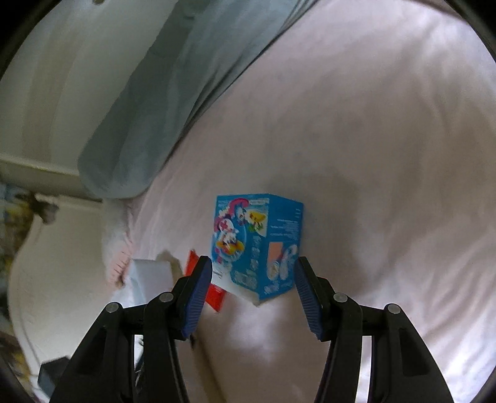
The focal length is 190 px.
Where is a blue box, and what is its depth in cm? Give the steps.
Pixel: (256, 245)
Edges: (249, 300), (261, 193)
Apparent size = √((261 − 249)² + (300 − 193)²) = 108 px
Actual size ≈ 9.5 cm
Depth = focal length × actual size ÷ apparent size = 190 × 9.5 ÷ 108 = 16.7 cm
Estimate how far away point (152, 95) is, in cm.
35.5
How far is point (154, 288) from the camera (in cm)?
28.2
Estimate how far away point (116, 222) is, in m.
0.715
